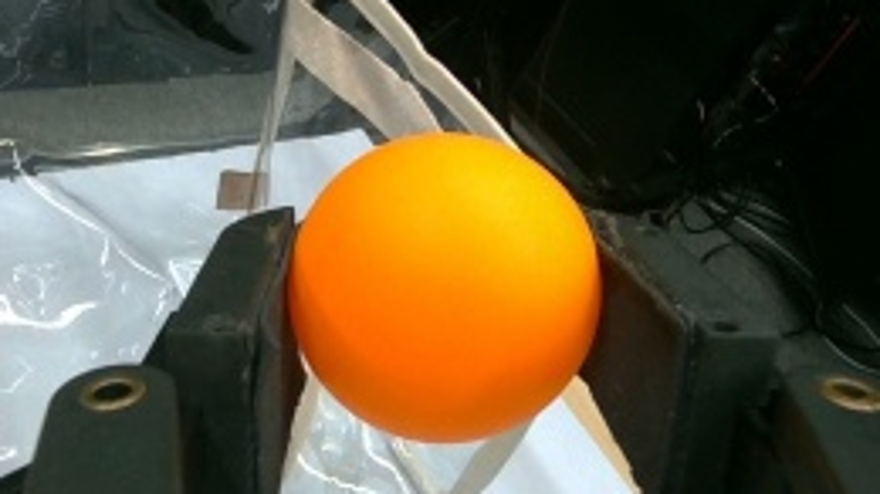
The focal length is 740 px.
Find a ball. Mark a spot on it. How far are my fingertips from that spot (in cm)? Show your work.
Where the fingertips would meet: pixel (435, 268), depth ~ 11.2 cm
Ball: pixel (441, 306), depth ~ 8.1 cm
Forward = object depth - fingertip depth = 8.1 - 11.2 = -3.1 cm
Right of the fingertips ~ -0.2 cm
Down from the fingertips ~ 0.2 cm
Distance = sqrt(forward**2 + right**2 + down**2) = sqrt((-3.1)**2 + (-0.2)**2 + 0.2**2) = 3.1 cm
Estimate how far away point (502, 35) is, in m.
1.48
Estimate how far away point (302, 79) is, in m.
0.38
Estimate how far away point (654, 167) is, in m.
1.62
